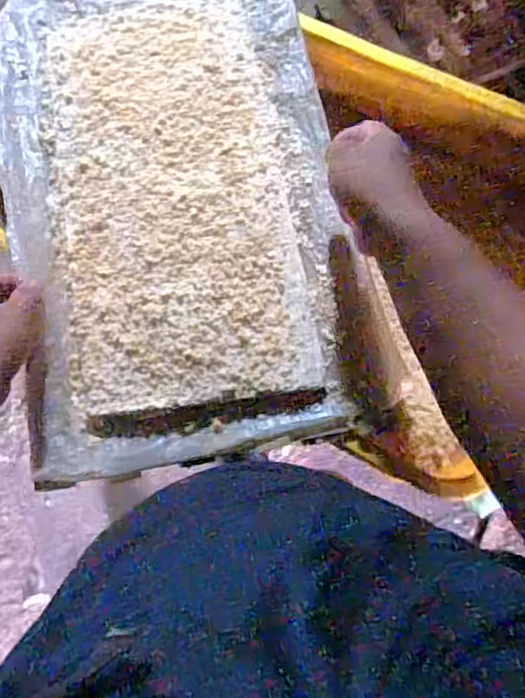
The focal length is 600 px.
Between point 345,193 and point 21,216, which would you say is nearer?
point 345,193

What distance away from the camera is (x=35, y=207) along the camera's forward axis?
1.925 ft

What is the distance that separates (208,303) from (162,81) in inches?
9.49

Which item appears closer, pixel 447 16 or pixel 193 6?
pixel 193 6

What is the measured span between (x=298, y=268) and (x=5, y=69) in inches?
15.71

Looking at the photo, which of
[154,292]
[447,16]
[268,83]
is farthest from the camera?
[447,16]

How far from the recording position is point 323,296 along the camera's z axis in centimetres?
57.5

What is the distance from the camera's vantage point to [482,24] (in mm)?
758

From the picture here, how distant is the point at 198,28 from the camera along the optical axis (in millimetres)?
593

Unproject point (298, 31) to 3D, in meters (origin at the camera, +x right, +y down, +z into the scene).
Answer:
(0.039, -0.344, 0.617)

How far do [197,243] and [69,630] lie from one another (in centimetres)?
32.7

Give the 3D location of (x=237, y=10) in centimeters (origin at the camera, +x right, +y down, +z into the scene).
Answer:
(-2.6, -36.6, 60.8)

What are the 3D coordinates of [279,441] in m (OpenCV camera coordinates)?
(0.014, 0.082, 0.558)

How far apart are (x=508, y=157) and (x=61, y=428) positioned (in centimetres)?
54.3

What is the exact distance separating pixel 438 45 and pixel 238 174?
1.558ft

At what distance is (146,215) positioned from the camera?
55.8cm

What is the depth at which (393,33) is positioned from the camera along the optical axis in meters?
0.901

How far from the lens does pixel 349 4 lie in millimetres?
934

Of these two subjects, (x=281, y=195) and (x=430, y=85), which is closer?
(x=281, y=195)

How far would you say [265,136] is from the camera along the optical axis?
22.71 inches

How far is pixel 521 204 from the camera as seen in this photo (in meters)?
0.665

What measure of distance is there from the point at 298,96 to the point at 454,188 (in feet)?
0.744

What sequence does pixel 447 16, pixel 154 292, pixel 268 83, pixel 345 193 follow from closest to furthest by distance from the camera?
1. pixel 345 193
2. pixel 154 292
3. pixel 268 83
4. pixel 447 16
